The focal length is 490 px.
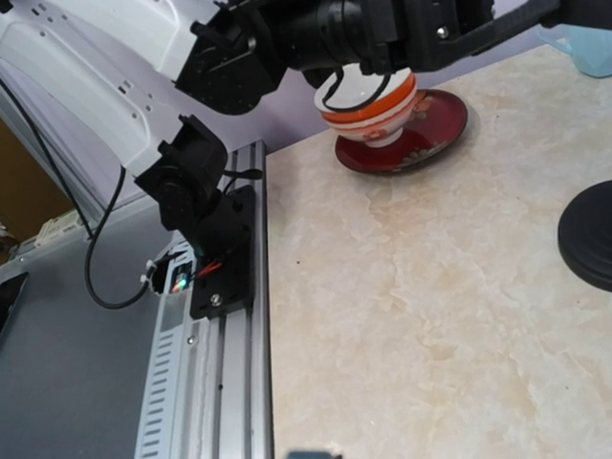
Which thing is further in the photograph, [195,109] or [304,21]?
[195,109]

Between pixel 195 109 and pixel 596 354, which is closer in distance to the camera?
pixel 596 354

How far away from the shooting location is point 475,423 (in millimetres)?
303

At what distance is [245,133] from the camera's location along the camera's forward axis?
0.712 meters

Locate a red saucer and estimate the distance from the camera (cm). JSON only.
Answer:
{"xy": [426, 134], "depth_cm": 54.5}

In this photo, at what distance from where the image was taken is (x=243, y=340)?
0.443 m

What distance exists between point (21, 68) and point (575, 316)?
0.495 m

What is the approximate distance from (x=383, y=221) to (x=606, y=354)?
24.4 centimetres

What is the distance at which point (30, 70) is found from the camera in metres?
0.383

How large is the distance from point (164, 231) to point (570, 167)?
0.492 metres

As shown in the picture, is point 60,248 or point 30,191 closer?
point 60,248

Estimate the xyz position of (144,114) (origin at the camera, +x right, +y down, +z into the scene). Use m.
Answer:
(-0.141, -0.104, 0.423)

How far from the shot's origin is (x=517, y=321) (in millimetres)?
342

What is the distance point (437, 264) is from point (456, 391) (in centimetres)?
12.3

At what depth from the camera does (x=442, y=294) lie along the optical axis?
390mm

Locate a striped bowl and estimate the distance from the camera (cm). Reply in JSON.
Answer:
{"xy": [382, 112], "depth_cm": 49.4}

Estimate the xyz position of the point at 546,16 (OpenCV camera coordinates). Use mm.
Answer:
(127, -110, 224)

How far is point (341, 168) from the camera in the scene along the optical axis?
576 mm

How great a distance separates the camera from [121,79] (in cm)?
41.7
